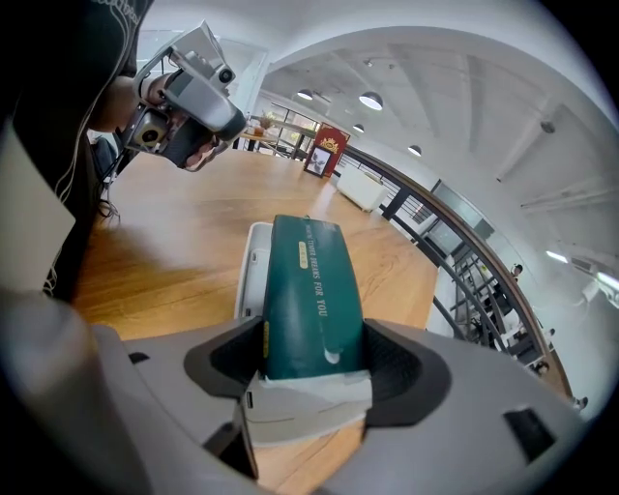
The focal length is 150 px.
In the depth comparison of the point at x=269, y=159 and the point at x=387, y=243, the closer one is the point at x=387, y=243.
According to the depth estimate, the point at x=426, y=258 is 58.1 cm from the camera.
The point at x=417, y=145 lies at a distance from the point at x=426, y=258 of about 739.0 cm.
